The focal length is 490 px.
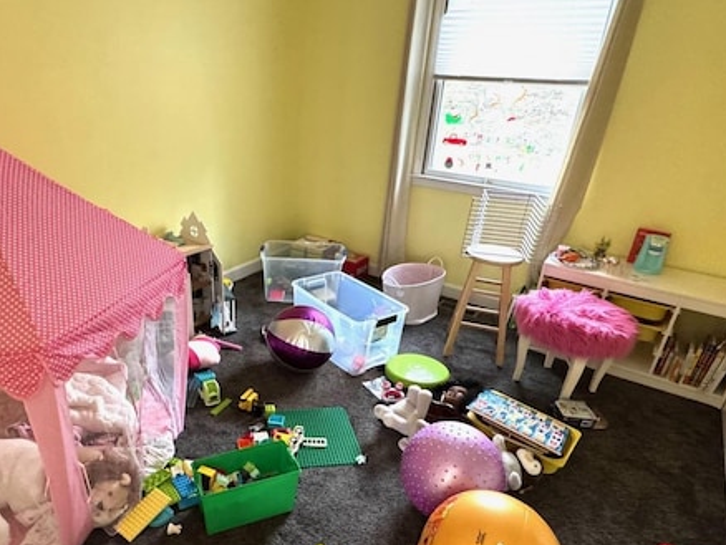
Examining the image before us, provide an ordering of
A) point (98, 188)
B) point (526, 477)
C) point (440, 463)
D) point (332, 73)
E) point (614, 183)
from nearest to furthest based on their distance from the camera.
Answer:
point (440, 463)
point (526, 477)
point (98, 188)
point (614, 183)
point (332, 73)

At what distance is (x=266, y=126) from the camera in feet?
11.3

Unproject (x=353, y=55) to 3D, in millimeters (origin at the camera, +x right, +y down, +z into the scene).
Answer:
(-90, -1440, 3417)

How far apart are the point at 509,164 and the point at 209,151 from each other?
6.21 feet

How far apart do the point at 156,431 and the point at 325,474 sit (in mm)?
699

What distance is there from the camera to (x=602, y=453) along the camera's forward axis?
7.21ft

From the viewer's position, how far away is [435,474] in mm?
1632

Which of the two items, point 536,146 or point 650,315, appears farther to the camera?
point 536,146

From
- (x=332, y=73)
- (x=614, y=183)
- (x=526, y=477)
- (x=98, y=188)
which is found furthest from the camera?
(x=332, y=73)

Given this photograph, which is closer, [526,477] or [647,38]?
[526,477]

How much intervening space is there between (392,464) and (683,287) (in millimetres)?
1748

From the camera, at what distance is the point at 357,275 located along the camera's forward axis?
3656 millimetres

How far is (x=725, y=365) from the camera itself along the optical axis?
8.37ft

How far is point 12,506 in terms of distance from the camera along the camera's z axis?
1289mm

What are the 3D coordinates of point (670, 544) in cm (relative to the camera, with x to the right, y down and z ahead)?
(106, 95, 178)

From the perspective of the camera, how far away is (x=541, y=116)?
3.16m

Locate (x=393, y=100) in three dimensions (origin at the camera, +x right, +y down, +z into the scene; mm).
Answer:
(174, -1128, 3391)

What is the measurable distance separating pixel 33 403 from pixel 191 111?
6.90 ft

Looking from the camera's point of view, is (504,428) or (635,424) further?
(635,424)

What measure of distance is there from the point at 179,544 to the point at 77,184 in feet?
5.67

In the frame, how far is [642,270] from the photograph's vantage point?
2.82 metres

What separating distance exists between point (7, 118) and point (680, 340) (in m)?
3.46

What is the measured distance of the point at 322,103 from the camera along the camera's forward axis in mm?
3618
